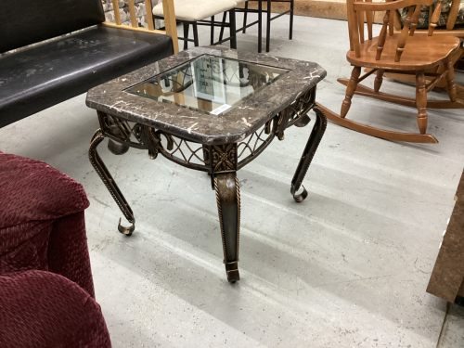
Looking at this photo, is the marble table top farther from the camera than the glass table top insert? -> no
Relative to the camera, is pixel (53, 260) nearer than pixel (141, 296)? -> yes
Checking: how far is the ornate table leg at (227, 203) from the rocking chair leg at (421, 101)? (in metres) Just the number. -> 1.29
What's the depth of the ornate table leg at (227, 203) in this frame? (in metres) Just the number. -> 1.61
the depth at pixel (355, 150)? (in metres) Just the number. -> 2.55
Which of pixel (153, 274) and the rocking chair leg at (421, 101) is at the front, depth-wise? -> pixel (153, 274)
